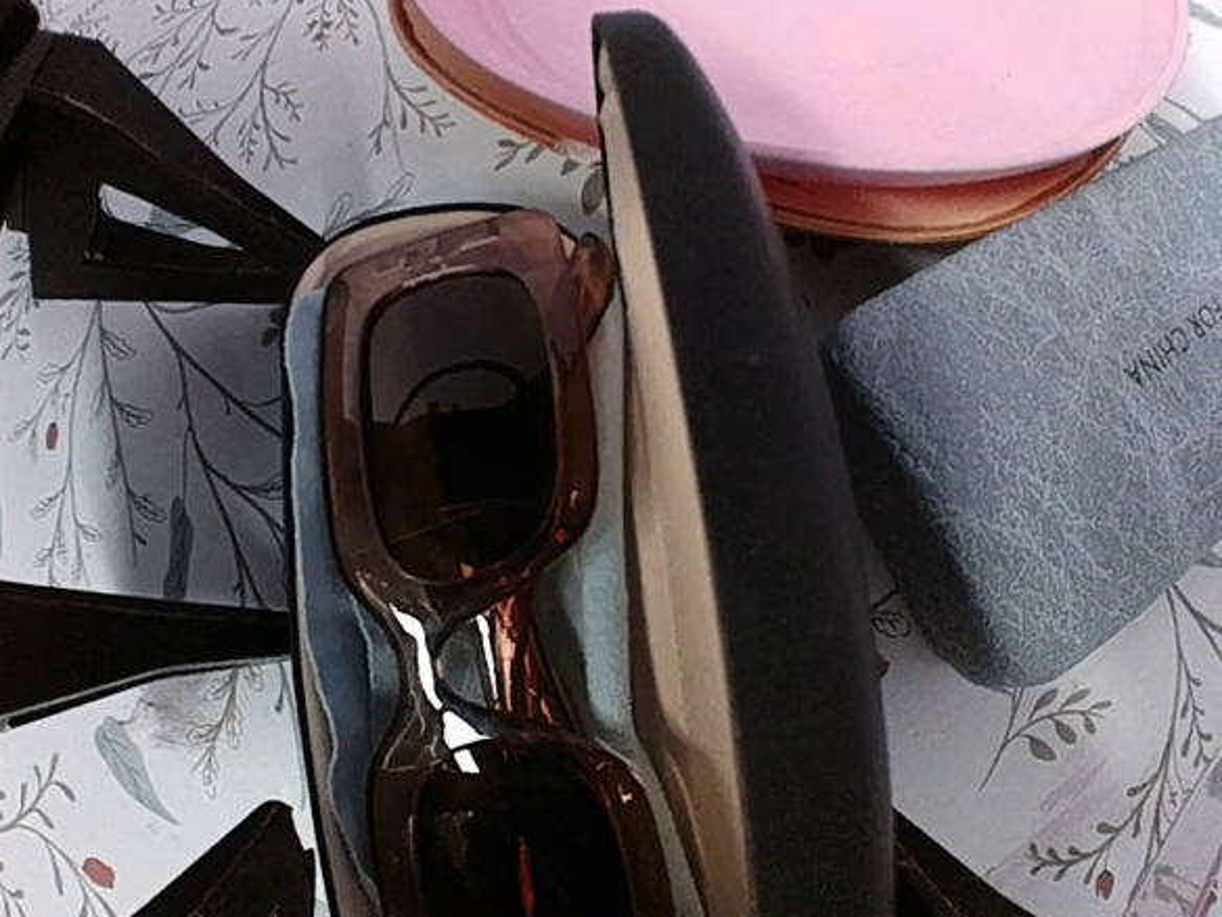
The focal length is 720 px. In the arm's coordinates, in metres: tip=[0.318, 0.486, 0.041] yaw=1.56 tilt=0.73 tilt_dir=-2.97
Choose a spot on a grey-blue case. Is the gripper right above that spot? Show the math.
Grey-blue case: at (1034, 384)
Where the gripper would land: (565, 841)
Gap right in the image ≈ 0.076 m
Gap up in the image ≈ 0.062 m
Image right, in the arm's axes = (cos(yaw), sin(yaw)) = (cos(1.56), sin(1.56)) = (0.011, 1.000)
Image up, in the arm's axes = (-sin(yaw), cos(yaw)) = (-1.000, 0.011)
Move = gap right × image right + gap up × image up = 0.076 × (0.011, 1.000) + 0.062 × (-1.000, 0.011) = (-0.061, 0.077) m
Goal = tip + move = (0.318, 0.486) + (-0.061, 0.077) = (0.257, 0.563) m
Length of the move = √((-0.061)² + 0.077²) = 0.098 m
Lined up (within 0.02 m)? 0.098 ≥ 0.02, so no
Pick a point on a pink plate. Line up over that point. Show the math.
Pink plate: at (871, 80)
Where the gripper would land: (565, 841)
Gap right in the image ≈ 0.070 m
Gap up in the image ≈ 0.141 m
Image right, in the arm's axes = (cos(yaw), sin(yaw)) = (cos(1.56), sin(1.56)) = (0.011, 1.000)
Image up, in the arm's axes = (-sin(yaw), cos(yaw)) = (-1.000, 0.011)
Move = gap right × image right + gap up × image up = 0.070 × (0.011, 1.000) + 0.141 × (-1.000, 0.011) = (-0.140, 0.072) m
Goal = tip + move = (0.318, 0.486) + (-0.140, 0.072) = (0.178, 0.558) m
Length of the move = √((-0.140)² + 0.072²) = 0.157 m
Lined up before the move (within 0.02 m)? 0.157 ≥ 0.02, so no
